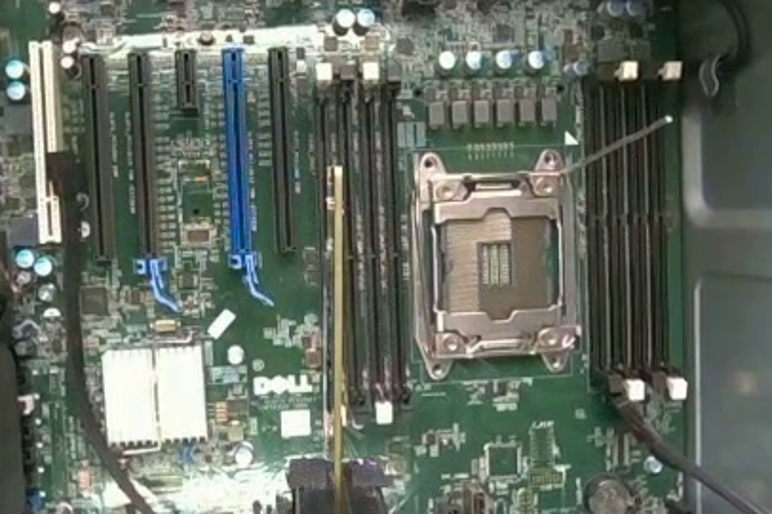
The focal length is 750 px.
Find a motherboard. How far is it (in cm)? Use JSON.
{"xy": [430, 96], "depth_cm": 33.8}
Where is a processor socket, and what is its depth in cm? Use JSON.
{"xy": [493, 235], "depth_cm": 34.2}
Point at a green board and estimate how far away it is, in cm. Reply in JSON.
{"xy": [523, 433], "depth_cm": 34.9}
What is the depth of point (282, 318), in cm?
34.0
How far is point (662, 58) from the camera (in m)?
0.346
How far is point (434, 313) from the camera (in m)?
0.341
